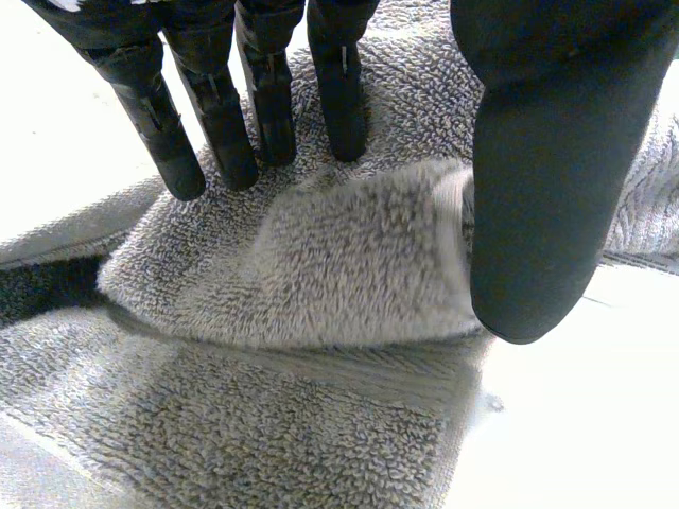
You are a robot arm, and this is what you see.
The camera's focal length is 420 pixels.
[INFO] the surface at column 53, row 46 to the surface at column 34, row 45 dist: 21 mm
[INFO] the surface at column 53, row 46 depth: 560 mm
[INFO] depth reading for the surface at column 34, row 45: 549 mm
